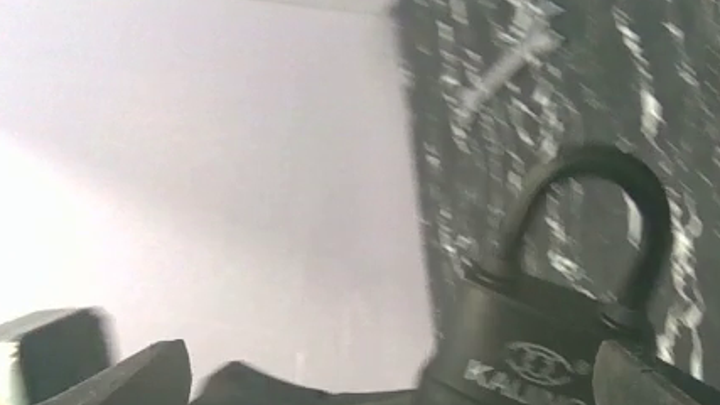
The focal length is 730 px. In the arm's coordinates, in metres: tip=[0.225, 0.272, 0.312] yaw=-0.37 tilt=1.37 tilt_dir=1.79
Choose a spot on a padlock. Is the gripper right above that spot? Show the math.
Padlock: at (506, 377)
Spot straight below the gripper: right of the picture
Error right in the picture ≈ -0.024 m
Error up in the picture ≈ -0.008 m
Picture right, in the arm's axes = (cos(yaw), sin(yaw)) = (cos(-0.37), sin(-0.37)) = (0.932, -0.362)
Picture up, in the arm's axes = (-sin(yaw), cos(yaw)) = (0.362, 0.932)
Move = error right × picture right + error up × picture up = -0.024 × (0.932, -0.362) + (-0.008) × (0.362, 0.932) = (-0.025, 0.001) m
Goal = tip + move = (0.225, 0.272) + (-0.025, 0.001) = (0.200, 0.273) m
Length of the move = √((-0.025)² + 0.001²) = 0.025 m
Lined up (within 0.02 m)? 0.025 ≥ 0.02, so no
